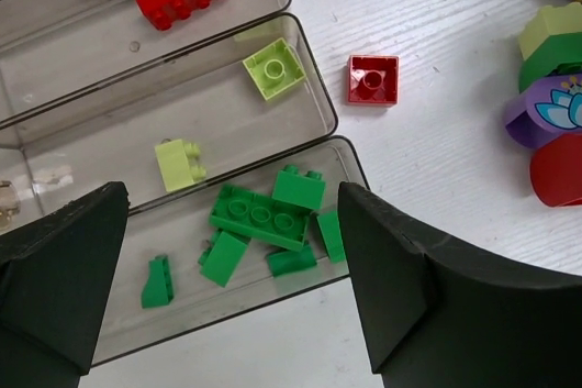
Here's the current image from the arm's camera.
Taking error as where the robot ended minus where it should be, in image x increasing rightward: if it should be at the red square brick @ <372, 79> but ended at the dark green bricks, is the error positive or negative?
negative

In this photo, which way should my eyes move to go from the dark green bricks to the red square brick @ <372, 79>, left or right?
right

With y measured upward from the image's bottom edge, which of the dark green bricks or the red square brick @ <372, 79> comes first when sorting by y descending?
the red square brick

